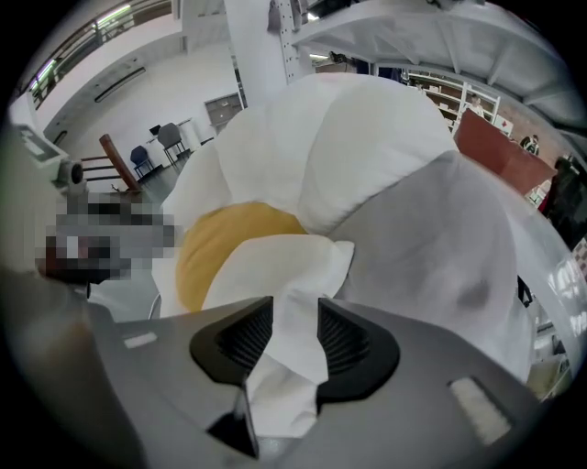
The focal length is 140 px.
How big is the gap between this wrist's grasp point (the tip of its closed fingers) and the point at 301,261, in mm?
77

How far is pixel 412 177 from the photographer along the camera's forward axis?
0.14m

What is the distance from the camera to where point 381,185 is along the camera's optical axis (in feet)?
0.58

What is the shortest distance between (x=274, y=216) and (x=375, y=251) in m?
0.29

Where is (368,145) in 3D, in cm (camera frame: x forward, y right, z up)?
(17.4, 10.9, 13.0)

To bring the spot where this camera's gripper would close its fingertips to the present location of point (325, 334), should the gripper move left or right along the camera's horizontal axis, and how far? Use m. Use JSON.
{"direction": "right", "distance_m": 0.029}

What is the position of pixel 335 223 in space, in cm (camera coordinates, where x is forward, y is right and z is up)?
(26.6, 7.8, 1.5)

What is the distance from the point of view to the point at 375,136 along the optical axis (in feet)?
0.54

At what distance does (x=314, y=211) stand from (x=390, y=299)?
22.0 centimetres

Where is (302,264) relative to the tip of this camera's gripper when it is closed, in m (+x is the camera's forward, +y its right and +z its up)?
(0.071, 0.016, 0.011)

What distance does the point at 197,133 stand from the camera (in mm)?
2565

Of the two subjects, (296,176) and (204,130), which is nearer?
(296,176)

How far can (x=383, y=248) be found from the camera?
0.481ft

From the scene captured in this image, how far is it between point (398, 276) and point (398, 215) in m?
0.07

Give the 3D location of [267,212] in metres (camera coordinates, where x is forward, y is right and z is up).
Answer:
(0.403, -0.083, 0.056)

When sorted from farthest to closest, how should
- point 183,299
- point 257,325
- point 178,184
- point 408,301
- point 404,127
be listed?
point 178,184 > point 183,299 > point 404,127 > point 408,301 > point 257,325

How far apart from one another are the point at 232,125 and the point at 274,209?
0.34 m

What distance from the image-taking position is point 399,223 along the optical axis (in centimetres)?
13.9

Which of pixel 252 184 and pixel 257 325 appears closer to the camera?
pixel 257 325

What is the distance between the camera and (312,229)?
0.33 m

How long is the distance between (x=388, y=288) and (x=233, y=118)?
0.61 m

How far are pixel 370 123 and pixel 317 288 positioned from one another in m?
0.25

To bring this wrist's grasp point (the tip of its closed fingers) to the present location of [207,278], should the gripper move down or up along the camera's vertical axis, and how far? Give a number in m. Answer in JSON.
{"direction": "down", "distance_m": 0.056}

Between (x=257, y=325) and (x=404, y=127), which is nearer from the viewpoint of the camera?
(x=257, y=325)

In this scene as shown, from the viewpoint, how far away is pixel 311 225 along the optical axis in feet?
1.08

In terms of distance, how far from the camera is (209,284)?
0.892ft

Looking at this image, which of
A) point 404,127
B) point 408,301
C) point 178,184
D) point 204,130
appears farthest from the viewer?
point 204,130
